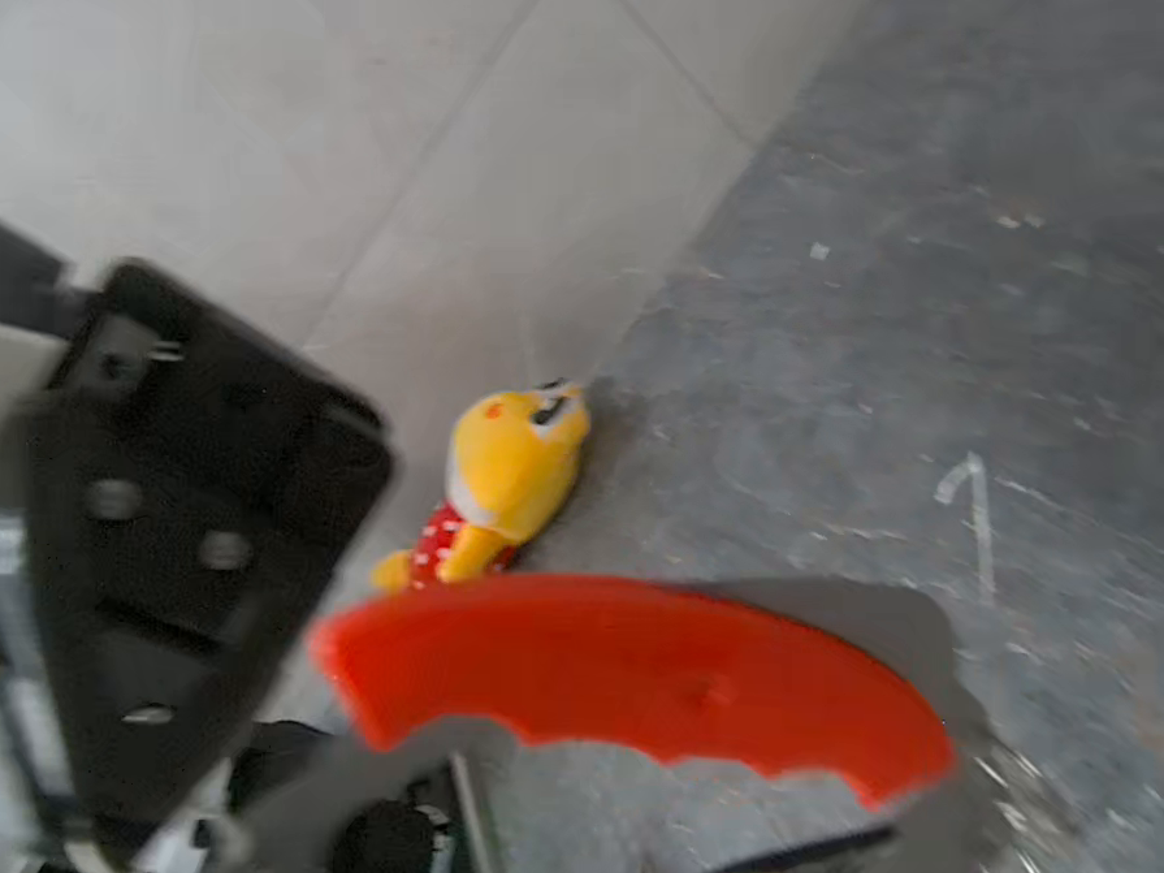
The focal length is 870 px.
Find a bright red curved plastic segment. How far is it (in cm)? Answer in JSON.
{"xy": [582, 657], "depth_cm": 13.1}
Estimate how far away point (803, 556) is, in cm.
44.4
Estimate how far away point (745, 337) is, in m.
0.568
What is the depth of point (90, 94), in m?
0.584
